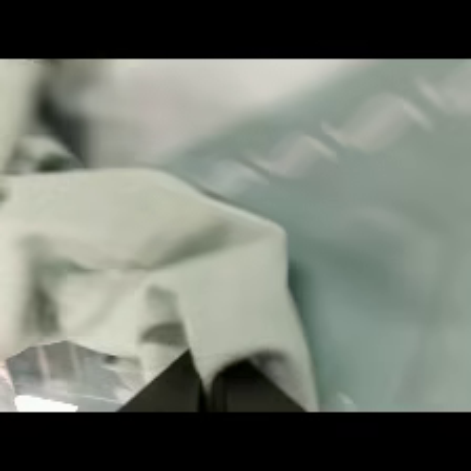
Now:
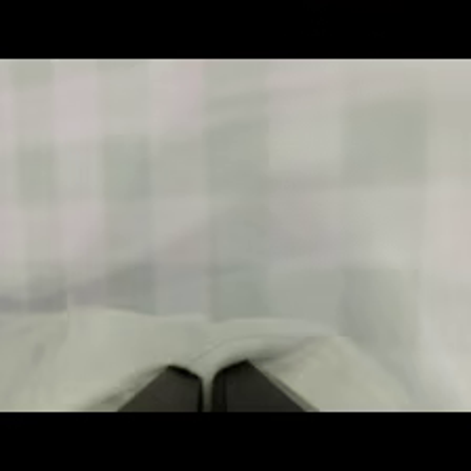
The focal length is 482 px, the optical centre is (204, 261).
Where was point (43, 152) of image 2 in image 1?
out of view
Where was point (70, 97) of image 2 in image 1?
out of view
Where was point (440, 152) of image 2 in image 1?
out of view
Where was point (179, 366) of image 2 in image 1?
on the gripper
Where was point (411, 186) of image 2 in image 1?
out of view
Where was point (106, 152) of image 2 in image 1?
out of view
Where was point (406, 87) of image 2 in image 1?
out of view
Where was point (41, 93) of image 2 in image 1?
out of view
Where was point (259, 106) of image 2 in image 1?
out of view
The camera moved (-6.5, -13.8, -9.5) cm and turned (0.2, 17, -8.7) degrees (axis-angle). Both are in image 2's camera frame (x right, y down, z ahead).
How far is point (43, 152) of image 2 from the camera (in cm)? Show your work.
In image 1: out of view, so can't triangulate
Depth by eye ≈ 34.9 cm
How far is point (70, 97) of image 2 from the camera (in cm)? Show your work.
In image 1: out of view, so can't triangulate
Depth by eye ≈ 33.0 cm
